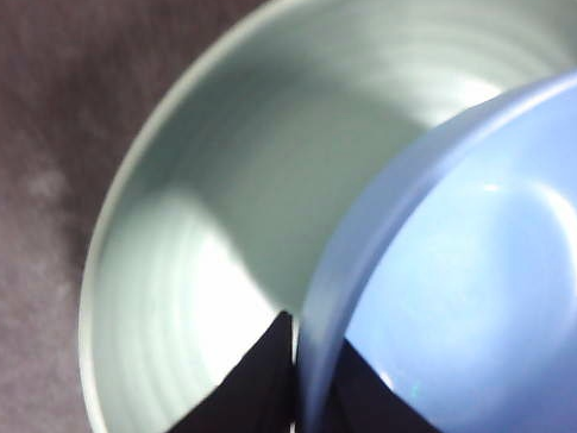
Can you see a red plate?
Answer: no
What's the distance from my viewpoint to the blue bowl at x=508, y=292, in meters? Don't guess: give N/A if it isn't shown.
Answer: approximately 0.168 metres
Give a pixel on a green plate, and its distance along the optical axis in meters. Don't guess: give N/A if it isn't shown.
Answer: x=209, y=183, 0.151 metres
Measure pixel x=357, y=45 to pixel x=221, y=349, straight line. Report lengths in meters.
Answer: approximately 0.100 metres
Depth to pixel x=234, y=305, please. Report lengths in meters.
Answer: approximately 0.167 metres
